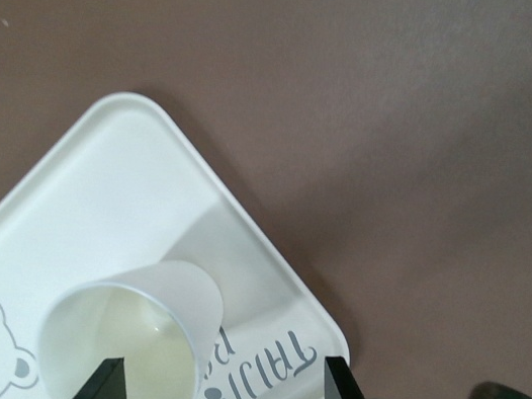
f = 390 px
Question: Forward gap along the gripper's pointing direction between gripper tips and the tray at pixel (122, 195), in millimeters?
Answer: 87

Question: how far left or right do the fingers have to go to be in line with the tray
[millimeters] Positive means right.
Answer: -67

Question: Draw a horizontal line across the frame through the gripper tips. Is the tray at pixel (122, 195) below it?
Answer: no

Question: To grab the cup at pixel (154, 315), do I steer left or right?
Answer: left

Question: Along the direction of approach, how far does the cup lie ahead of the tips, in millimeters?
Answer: 84

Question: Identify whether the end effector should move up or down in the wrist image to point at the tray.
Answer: up

